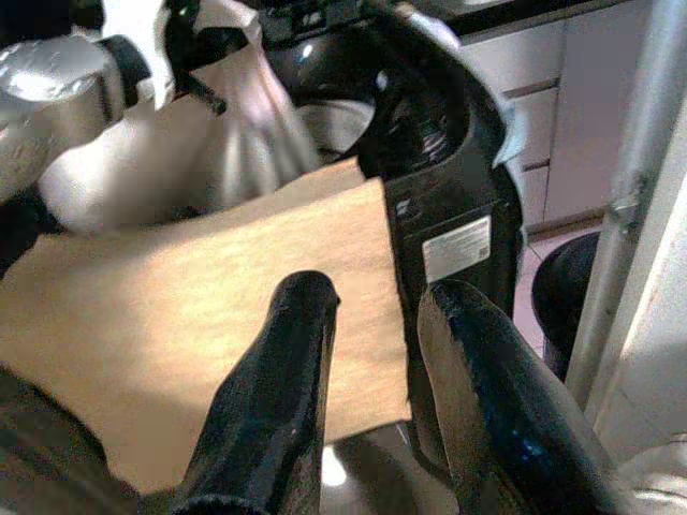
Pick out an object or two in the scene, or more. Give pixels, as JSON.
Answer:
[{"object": "black bin", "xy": [558, 291]}]

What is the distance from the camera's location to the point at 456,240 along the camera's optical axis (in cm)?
39.6

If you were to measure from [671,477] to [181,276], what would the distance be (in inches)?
13.66

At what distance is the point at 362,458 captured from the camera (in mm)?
839

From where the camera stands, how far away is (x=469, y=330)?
76 millimetres

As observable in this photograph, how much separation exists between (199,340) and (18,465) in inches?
7.48

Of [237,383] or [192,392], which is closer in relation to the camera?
[237,383]

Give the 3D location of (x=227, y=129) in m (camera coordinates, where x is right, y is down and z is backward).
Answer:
(-0.120, -0.132, -0.459)

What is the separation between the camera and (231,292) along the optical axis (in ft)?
1.217

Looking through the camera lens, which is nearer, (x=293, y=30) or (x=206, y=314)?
(x=206, y=314)

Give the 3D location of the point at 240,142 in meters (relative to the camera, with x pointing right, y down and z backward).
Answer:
(-0.108, -0.121, -0.469)

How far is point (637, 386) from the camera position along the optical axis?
1.366 ft

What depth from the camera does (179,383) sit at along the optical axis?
0.416 metres

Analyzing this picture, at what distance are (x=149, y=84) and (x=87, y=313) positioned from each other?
0.195 m

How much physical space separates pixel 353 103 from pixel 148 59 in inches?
16.17

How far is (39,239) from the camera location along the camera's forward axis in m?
0.396

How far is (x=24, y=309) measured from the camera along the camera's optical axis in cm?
35.3

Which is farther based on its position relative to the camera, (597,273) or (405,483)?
(405,483)
